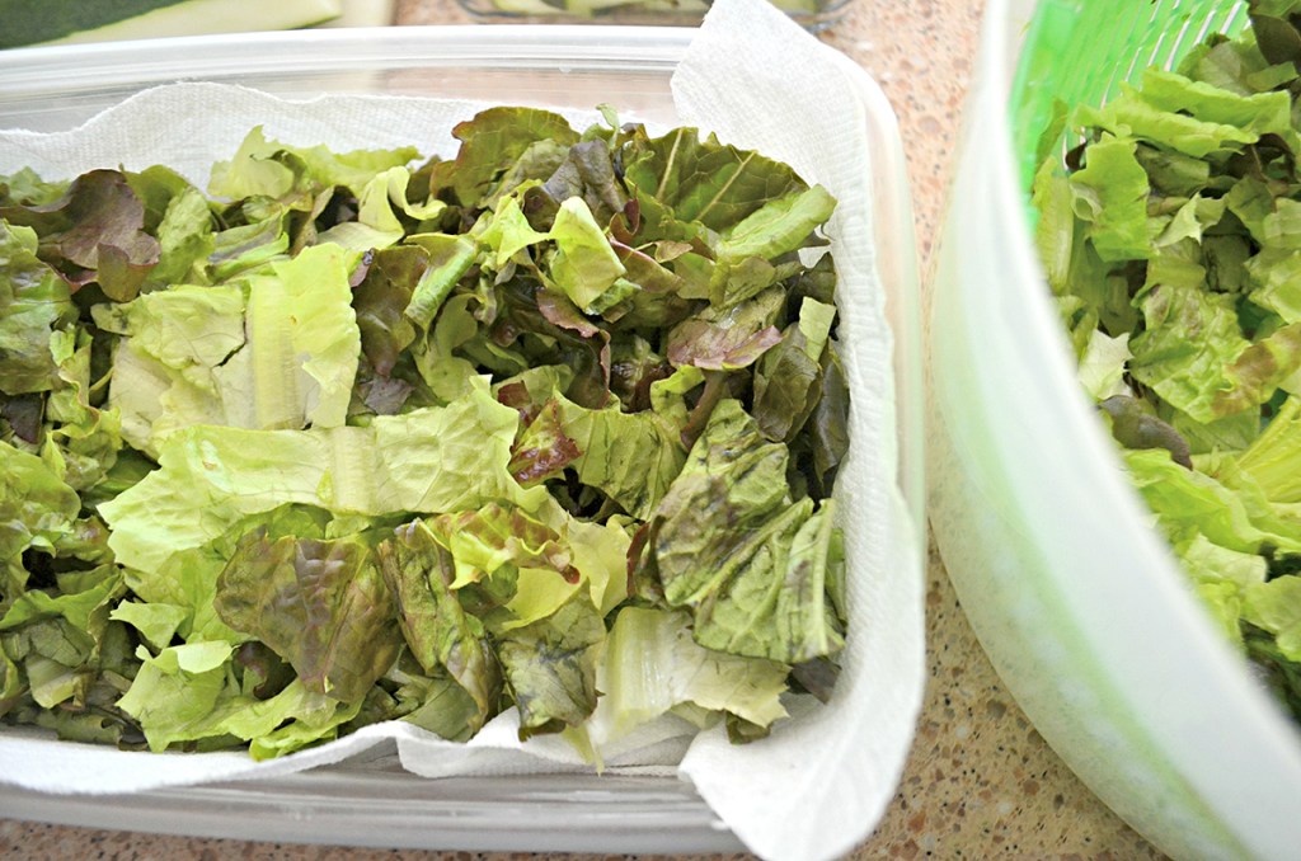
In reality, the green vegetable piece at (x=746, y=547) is 4.6 centimeters wide.
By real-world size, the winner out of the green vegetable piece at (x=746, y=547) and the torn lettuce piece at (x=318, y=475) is the torn lettuce piece.
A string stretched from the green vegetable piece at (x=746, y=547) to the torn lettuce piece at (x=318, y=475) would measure 12.2 centimeters.
